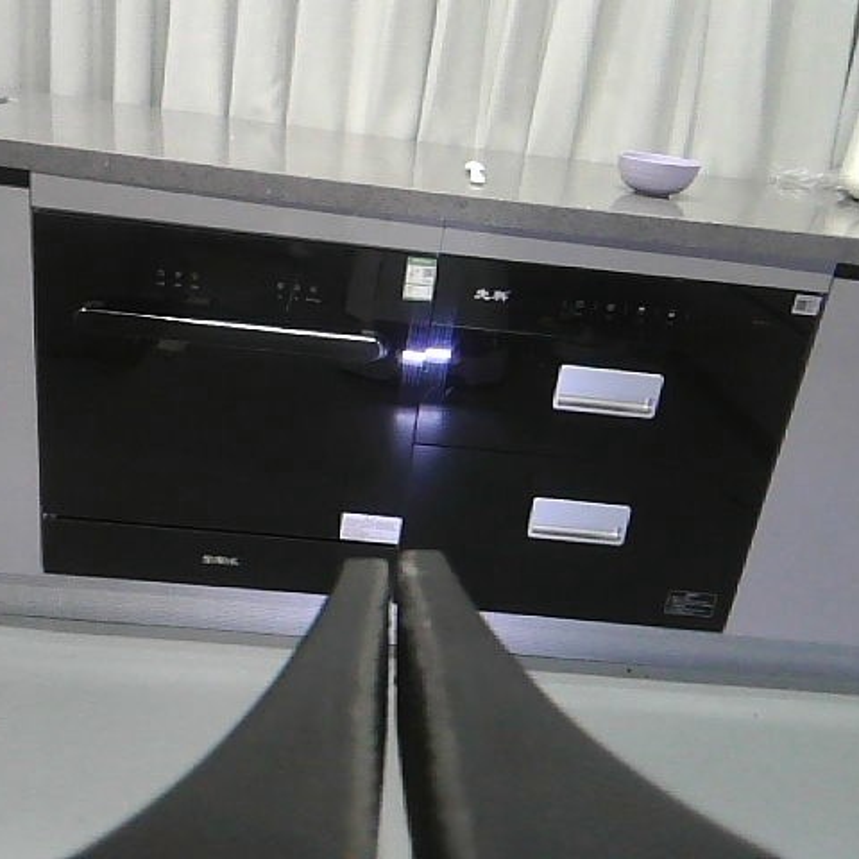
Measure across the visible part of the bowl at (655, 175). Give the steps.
Real span ≈ 11.2 cm
Endpoints: (620, 171), (693, 180)
Apparent span = √((693 - 620)² + (180 - 171)²) = 74 px
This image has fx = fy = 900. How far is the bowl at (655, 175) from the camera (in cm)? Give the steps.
Depth = focal length × real span / apparent span = 900 × 11.2 / 74 = 136.2 cm
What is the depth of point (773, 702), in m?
1.580
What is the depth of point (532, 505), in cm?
147.5
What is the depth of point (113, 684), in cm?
143.0
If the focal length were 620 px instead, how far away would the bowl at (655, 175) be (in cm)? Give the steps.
Depth = focal length × real span / apparent span = 620 × 11.2 / 74 = 93.8 cm
